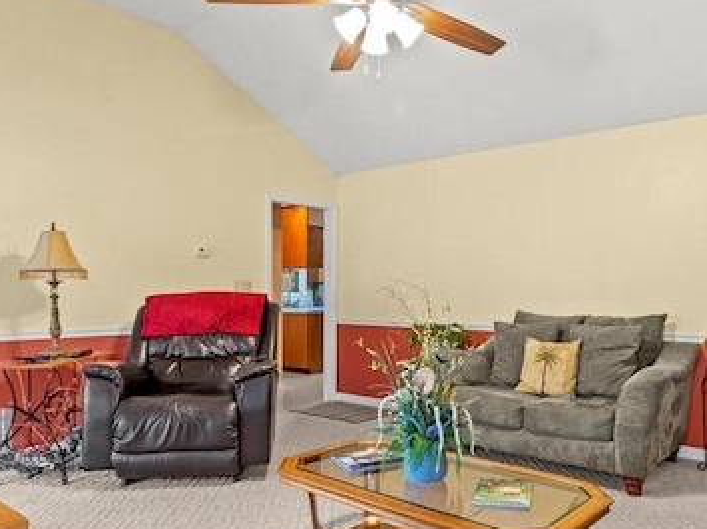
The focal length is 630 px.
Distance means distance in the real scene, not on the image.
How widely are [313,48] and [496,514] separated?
12.4ft

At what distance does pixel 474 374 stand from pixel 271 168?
276cm

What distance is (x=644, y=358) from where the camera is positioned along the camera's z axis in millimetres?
3719

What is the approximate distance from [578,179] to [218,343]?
9.33 ft

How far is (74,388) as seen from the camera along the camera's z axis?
450 cm

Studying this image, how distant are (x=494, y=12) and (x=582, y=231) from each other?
1.69 metres

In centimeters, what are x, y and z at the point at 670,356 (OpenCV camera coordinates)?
(195, 57, 362)

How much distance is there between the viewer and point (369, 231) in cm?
609

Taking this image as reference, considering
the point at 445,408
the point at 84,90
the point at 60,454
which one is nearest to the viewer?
the point at 445,408

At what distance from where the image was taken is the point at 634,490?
3.13 m

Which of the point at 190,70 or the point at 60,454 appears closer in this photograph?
the point at 60,454

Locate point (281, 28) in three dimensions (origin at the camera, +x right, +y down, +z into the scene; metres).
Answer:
(-0.48, -1.67, 4.69)

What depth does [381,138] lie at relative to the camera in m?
5.55

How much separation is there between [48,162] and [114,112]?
2.03 ft

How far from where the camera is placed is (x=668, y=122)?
4.08m

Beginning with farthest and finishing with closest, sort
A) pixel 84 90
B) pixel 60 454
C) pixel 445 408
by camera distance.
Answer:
pixel 84 90, pixel 60 454, pixel 445 408

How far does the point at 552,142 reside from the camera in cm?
471

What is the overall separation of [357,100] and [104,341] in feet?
8.76

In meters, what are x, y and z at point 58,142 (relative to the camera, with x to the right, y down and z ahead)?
(-1.99, -0.82, 4.62)

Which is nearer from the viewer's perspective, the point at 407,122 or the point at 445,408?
the point at 445,408

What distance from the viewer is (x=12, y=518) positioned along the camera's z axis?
0.79m

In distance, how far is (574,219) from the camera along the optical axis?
4.57m
